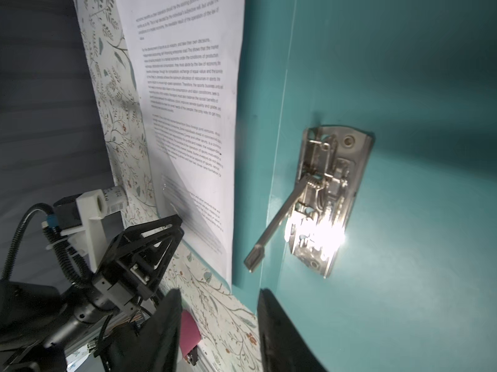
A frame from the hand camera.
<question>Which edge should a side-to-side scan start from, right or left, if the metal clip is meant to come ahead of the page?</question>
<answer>right</answer>
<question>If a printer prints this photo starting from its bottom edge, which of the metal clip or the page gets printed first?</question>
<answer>the metal clip</answer>
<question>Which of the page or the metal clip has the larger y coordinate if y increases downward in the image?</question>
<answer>the metal clip</answer>
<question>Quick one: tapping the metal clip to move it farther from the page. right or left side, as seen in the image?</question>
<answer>left</answer>
